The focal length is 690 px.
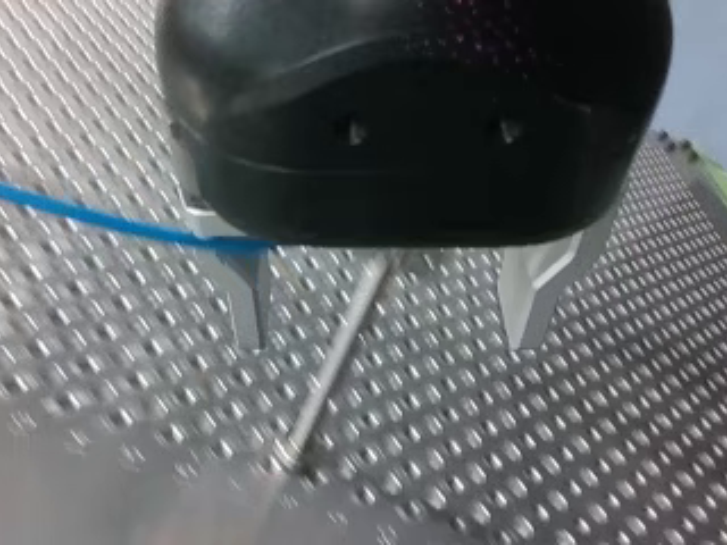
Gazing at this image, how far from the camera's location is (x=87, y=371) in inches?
10.74

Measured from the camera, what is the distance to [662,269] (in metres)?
0.55

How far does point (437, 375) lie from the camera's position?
0.35 meters

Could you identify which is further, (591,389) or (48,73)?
(48,73)

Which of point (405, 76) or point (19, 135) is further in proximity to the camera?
point (19, 135)

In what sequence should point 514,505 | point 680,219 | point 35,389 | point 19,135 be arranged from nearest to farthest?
point 35,389
point 514,505
point 19,135
point 680,219

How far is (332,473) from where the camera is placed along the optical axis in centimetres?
27.9

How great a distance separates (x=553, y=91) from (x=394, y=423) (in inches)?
9.89

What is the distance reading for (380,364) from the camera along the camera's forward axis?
0.34 m

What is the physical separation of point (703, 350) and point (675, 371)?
1.91 inches

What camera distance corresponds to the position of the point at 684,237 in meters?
0.62

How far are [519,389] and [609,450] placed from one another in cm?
5.3

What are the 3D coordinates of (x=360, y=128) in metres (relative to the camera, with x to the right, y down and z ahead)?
(0.000, -0.017, 0.080)

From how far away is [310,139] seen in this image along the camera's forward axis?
8.1cm

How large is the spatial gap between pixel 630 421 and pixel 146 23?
456mm

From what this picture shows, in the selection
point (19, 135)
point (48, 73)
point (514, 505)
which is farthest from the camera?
point (48, 73)

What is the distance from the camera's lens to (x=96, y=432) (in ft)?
0.83

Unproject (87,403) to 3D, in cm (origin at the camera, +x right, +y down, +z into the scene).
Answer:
(-10.6, 5.0, 26.1)

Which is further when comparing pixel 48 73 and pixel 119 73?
pixel 119 73

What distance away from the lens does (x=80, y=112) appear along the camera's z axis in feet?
1.36

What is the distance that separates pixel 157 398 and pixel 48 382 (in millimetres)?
42

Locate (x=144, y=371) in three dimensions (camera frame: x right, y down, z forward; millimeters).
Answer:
(-91, 41, 283)

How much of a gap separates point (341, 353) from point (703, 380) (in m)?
0.30
